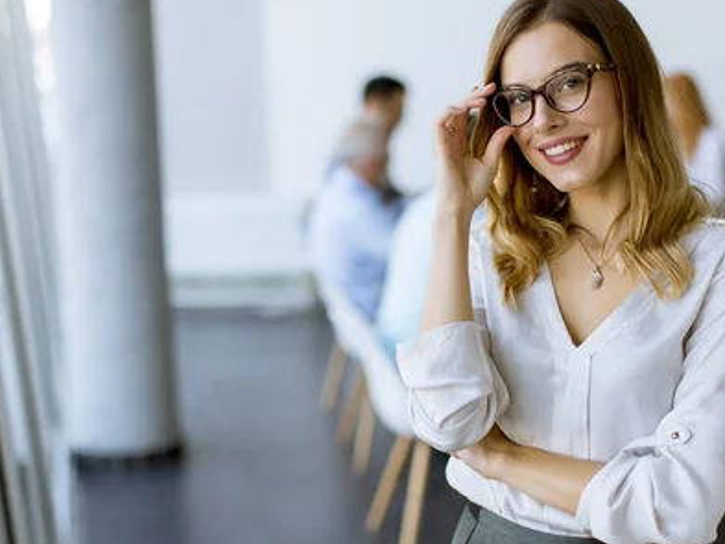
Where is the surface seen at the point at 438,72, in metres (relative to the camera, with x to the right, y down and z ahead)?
(0.49, -1.29, 8.08)

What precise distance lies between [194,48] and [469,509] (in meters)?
6.28

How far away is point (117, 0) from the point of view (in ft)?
15.9

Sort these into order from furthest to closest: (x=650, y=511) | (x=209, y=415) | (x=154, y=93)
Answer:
(x=209, y=415) → (x=154, y=93) → (x=650, y=511)

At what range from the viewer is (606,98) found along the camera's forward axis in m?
1.71

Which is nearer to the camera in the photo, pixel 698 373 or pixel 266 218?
pixel 698 373

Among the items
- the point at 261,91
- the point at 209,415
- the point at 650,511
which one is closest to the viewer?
the point at 650,511

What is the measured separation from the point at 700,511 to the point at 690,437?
99 millimetres

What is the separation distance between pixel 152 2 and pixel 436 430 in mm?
3591

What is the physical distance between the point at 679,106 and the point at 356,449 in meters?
3.24

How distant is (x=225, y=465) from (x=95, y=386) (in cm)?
63

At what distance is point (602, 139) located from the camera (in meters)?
1.74

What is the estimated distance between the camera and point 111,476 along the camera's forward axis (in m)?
5.17

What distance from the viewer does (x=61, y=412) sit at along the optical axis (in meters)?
5.62

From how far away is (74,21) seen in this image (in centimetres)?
485

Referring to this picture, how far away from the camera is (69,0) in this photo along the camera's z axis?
483 centimetres

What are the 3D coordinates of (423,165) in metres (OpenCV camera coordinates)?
(0.40, -0.70, 8.18)

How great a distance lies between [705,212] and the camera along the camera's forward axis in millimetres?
1807

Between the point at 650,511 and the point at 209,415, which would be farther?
the point at 209,415

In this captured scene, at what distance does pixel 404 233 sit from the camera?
4241 millimetres

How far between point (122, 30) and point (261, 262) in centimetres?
353

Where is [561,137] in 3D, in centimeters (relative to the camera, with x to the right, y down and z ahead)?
(28, -19, 174)

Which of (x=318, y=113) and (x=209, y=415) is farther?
(x=318, y=113)
